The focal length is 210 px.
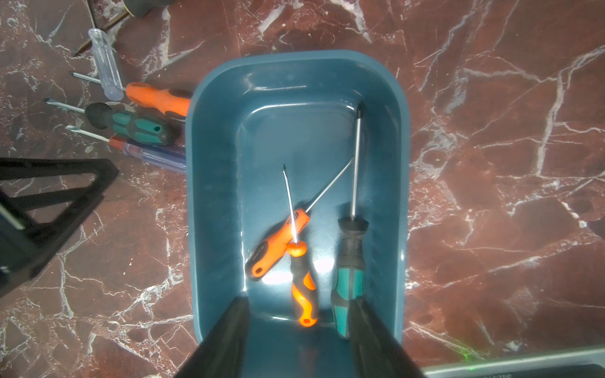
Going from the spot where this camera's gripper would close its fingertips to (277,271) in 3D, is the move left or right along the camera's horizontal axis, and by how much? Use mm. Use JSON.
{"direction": "left", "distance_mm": 22}

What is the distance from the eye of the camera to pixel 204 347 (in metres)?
0.065

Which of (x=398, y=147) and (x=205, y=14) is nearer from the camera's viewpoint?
(x=398, y=147)

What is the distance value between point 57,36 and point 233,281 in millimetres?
343

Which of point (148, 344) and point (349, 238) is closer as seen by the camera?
point (349, 238)

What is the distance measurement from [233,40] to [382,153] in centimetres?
18.6

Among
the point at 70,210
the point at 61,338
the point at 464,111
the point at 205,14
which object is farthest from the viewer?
the point at 61,338

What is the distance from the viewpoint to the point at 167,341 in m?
0.265

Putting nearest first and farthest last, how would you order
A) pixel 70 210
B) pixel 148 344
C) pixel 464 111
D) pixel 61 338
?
pixel 70 210 → pixel 464 111 → pixel 148 344 → pixel 61 338

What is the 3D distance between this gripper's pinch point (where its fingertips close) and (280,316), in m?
0.160

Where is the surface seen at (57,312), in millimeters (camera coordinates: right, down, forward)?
(-326, 161, 288)

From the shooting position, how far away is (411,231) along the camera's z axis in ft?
0.690

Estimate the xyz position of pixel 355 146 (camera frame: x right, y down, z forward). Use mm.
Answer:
(53, -34, 195)

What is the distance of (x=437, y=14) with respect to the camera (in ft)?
0.629

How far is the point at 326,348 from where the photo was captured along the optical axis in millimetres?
202

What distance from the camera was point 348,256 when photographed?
0.194m

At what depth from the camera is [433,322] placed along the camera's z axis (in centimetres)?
21.4

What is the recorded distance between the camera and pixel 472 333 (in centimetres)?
21.0

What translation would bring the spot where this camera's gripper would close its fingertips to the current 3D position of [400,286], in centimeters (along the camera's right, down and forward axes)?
(7.3, 1.5, 5.5)

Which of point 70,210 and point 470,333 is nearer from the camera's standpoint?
point 70,210

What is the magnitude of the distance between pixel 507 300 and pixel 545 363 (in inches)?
2.56

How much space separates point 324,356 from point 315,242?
0.095 meters

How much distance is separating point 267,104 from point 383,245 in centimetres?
16.3

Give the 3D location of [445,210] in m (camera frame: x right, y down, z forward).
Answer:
(0.142, 0.022, 0.204)

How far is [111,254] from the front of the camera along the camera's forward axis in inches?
10.52

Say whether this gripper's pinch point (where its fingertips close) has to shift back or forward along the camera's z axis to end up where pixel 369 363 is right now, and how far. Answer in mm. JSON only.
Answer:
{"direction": "back", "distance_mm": 23}

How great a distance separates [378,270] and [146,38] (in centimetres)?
33.1
